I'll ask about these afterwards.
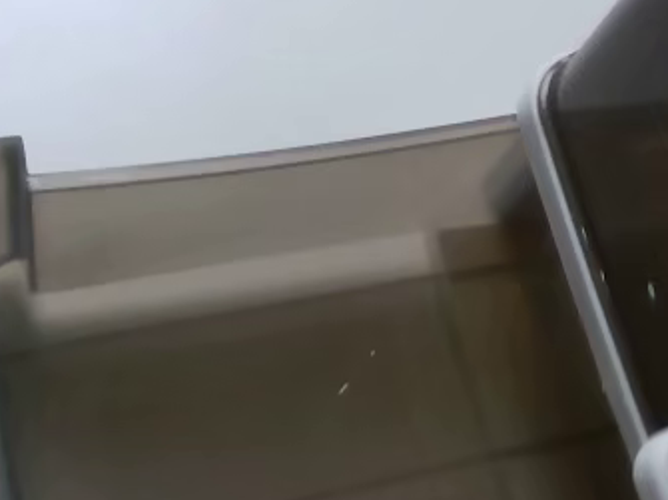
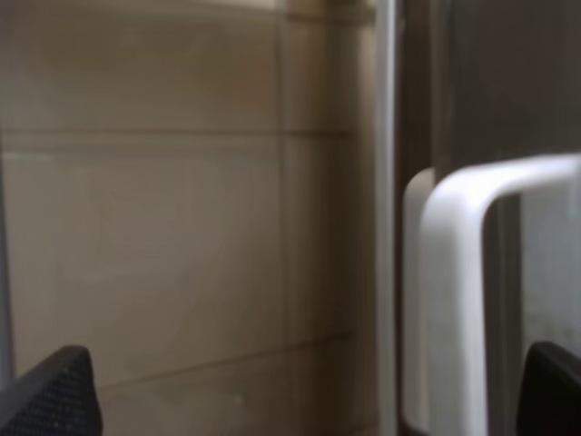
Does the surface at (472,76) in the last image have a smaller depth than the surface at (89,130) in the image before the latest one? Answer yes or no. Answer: yes
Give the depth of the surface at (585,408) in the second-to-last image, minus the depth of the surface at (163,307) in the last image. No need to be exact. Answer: 4 in
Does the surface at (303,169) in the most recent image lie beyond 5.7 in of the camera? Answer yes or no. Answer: yes
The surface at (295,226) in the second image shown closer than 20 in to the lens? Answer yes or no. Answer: yes
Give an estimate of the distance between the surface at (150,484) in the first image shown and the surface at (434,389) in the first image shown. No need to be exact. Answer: 4 in
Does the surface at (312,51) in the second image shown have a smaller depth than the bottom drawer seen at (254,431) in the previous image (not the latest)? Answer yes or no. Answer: yes
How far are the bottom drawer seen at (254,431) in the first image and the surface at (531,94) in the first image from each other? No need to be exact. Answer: 5 in
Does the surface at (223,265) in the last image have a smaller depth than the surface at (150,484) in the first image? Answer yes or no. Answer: yes
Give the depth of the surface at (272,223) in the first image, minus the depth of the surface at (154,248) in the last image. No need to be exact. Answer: 3 in
